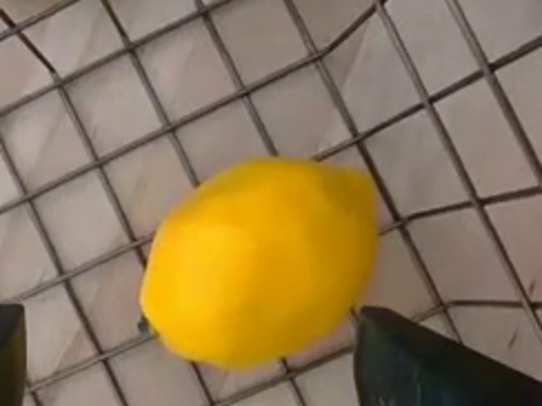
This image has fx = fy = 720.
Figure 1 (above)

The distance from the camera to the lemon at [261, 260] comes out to 18.5 cm.
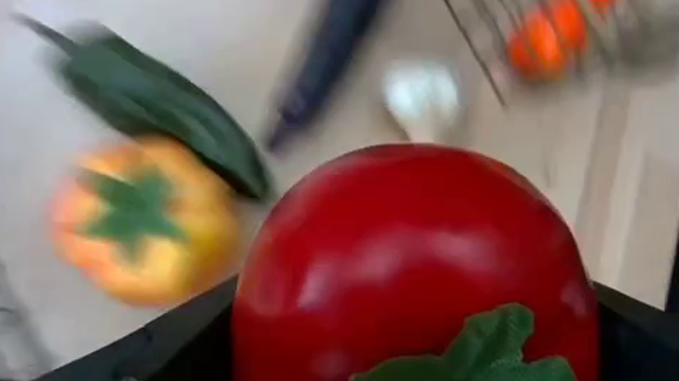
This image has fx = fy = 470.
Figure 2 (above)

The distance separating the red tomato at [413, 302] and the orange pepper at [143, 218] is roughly 17.5 cm.
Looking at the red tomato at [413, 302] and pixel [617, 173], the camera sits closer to the red tomato at [413, 302].
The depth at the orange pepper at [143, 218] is 21.2 cm.
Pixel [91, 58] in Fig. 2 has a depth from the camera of 24.7 cm.
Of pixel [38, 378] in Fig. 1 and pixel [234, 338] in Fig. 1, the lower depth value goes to pixel [234, 338] in Fig. 1.
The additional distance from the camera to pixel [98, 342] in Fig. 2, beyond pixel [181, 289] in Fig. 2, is 3.5 cm.
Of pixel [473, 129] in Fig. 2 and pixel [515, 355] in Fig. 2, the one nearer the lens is pixel [515, 355] in Fig. 2.
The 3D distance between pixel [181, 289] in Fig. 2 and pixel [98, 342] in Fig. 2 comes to 7.6 cm.
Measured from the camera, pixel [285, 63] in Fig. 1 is 24.1 cm away.
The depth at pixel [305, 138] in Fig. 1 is 24.0 cm.
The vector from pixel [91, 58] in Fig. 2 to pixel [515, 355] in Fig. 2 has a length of 25.4 cm.
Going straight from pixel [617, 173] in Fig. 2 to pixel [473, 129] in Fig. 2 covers 12.7 cm.
